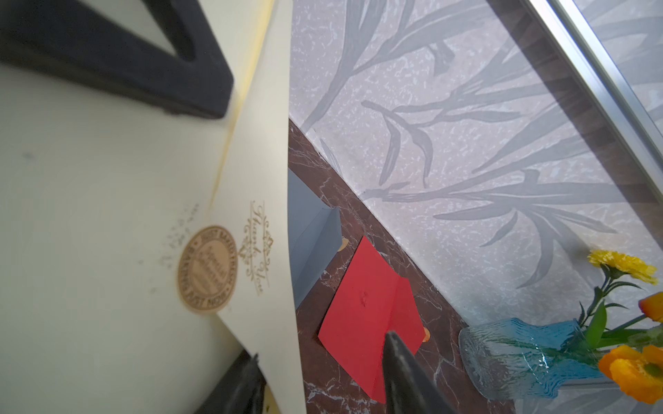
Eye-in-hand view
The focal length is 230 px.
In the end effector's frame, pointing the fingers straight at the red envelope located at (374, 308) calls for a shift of 3.2 inches right and 8.9 inches down.
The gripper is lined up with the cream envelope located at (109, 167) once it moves 1.8 inches left and 2.9 inches up.
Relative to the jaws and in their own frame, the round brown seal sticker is 1.3 inches left, 1.8 inches up and 0.3 inches back.
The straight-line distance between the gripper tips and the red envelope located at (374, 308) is 12.8 inches.
